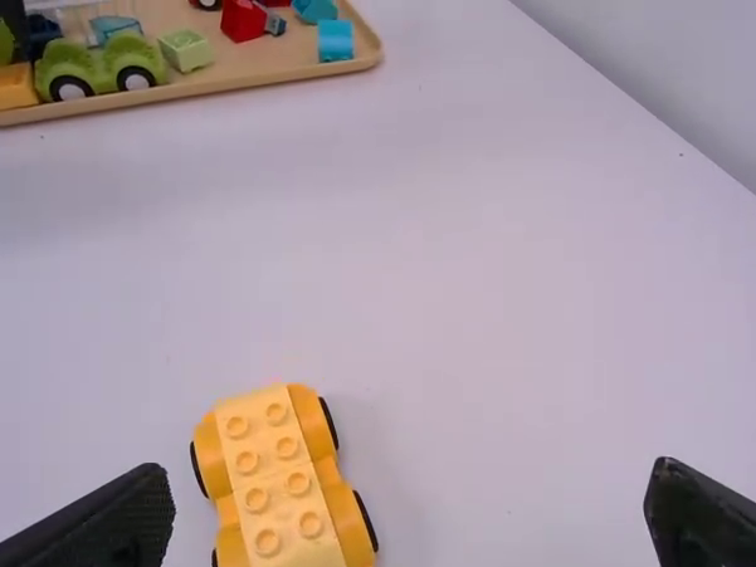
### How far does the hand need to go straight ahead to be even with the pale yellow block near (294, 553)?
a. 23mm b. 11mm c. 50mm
c.

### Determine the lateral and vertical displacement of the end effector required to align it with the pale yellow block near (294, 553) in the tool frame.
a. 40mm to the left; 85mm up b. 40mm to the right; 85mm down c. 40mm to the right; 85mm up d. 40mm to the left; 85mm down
d.

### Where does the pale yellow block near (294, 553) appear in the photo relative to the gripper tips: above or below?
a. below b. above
a.

